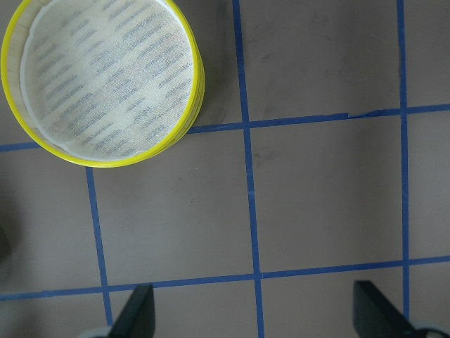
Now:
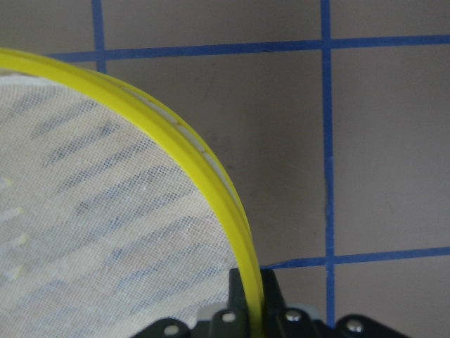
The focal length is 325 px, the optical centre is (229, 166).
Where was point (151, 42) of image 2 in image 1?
out of view
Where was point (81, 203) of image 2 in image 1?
out of view
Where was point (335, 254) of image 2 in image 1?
[407, 106]
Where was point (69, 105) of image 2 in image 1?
out of view
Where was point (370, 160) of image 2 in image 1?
[433, 30]
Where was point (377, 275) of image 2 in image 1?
[440, 122]
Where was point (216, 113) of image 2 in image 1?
out of view
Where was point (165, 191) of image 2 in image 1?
out of view
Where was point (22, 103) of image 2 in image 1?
out of view
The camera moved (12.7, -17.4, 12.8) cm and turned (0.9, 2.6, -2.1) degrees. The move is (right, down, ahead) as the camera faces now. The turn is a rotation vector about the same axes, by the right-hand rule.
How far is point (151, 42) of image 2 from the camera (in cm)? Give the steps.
Same point in image 1: out of view, so can't triangulate
Depth by eye ≈ 33.5 cm
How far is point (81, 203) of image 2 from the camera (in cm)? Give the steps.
Same point in image 1: out of view, so can't triangulate
Depth by eye ≈ 15.4 cm
